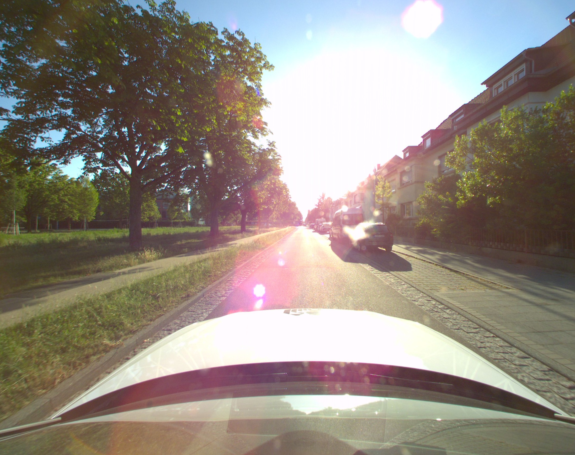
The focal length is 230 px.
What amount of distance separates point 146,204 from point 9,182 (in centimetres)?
2093

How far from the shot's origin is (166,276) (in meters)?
6.38

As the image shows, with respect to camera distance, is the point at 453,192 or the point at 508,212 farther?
the point at 453,192

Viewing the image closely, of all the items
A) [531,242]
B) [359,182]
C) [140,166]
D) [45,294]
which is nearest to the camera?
[45,294]

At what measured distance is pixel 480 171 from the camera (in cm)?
747

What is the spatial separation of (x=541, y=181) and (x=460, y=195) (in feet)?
9.01

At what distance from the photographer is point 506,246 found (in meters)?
7.96

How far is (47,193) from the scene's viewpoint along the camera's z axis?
30637mm

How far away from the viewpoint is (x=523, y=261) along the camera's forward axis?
719 cm

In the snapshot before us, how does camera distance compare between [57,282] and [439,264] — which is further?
[439,264]

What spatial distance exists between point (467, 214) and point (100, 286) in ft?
43.6

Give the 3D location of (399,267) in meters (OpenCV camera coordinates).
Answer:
(3.74, 1.31, 7.51)

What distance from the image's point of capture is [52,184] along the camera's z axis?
97.7 feet

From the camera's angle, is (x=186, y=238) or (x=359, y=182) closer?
(x=186, y=238)

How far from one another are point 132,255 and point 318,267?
23.4ft

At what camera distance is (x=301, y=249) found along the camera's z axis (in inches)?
528

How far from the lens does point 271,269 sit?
24.8 ft

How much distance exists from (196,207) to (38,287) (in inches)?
2918

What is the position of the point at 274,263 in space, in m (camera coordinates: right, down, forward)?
(-0.47, 1.32, 8.71)

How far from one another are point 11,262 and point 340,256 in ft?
38.5

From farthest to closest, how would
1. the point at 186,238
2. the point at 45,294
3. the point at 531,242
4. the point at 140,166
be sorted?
the point at 186,238 → the point at 140,166 → the point at 531,242 → the point at 45,294

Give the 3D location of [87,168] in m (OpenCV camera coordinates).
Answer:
(-9.75, -2.83, 11.79)

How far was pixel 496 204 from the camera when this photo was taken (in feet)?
24.8
